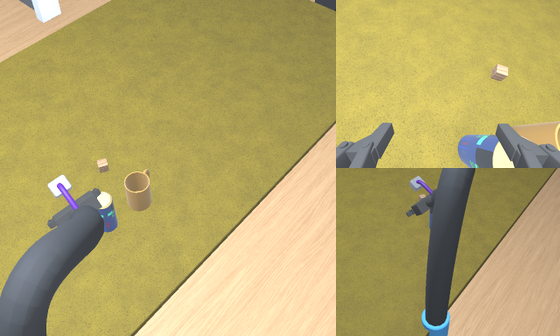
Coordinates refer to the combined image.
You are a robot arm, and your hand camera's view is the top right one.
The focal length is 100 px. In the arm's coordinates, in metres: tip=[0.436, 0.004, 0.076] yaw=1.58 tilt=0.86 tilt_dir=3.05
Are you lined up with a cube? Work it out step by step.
Cube: pixel (499, 72)
Going straight down, the gripper lands at: (436, 132)
Error right in the picture ~ 0.154 m
Error up in the picture ~ 0.138 m
Picture right, in the arm's axes = (cos(yaw), sin(yaw)) = (cos(1.58), sin(1.58)) = (-0.009, 1.000)
Picture up, in the arm's axes = (-sin(yaw), cos(yaw)) = (-1.000, -0.009)
Move = error right * picture right + error up * picture up = 0.154 * (-0.009, 1.000) + 0.138 * (-1.000, -0.009) = (-0.139, 0.153) m
New position = tip + move = (0.436, 0.004) + (-0.139, 0.153) = (0.297, 0.157) m
Length of the move = sqrt((-0.139)**2 + 0.153**2) = 0.207 m
Lined up (within 0.02 m)? 0.207 >= 0.02, so no
